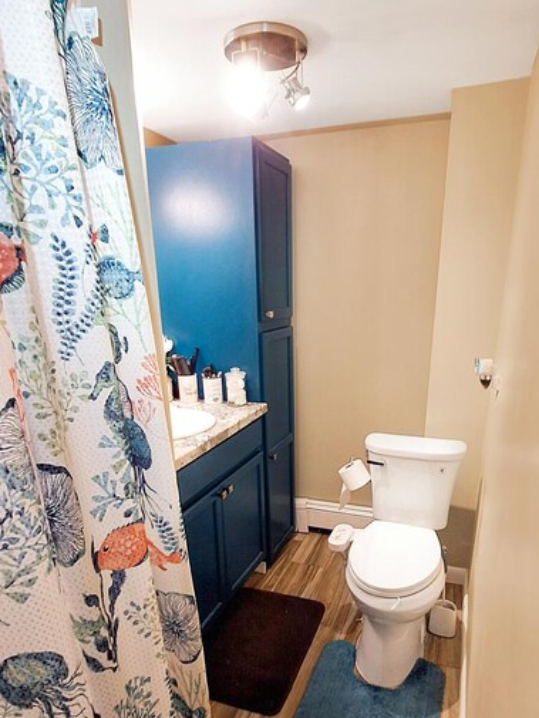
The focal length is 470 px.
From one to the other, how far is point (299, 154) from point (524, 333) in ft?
6.20

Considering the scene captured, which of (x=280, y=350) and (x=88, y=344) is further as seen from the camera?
(x=280, y=350)

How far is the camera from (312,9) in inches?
61.5

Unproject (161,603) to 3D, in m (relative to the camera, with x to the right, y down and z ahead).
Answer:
(-0.24, 0.54, 0.94)

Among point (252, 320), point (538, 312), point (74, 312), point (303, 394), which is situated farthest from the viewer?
point (303, 394)

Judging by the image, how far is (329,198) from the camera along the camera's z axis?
2.62 meters

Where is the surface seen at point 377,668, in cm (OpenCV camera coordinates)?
(41, 119, 158)

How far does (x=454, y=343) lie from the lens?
2169mm

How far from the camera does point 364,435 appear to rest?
2.65 metres

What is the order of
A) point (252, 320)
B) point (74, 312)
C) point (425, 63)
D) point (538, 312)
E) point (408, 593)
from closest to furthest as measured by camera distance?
point (74, 312)
point (538, 312)
point (408, 593)
point (425, 63)
point (252, 320)

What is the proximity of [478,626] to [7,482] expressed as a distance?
4.51ft

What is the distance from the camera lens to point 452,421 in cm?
219

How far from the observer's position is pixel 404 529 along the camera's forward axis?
1860mm

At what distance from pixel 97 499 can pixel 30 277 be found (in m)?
0.36

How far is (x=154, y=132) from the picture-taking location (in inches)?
104

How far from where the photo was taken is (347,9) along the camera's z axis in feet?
5.12

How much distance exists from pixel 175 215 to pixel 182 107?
0.42 m

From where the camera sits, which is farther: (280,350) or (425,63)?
(280,350)

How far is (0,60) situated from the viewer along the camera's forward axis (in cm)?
75

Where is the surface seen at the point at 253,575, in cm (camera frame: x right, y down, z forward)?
(-8, 118, 235)

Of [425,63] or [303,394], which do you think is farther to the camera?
[303,394]

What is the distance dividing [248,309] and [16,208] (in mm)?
1595

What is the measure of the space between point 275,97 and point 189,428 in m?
1.38
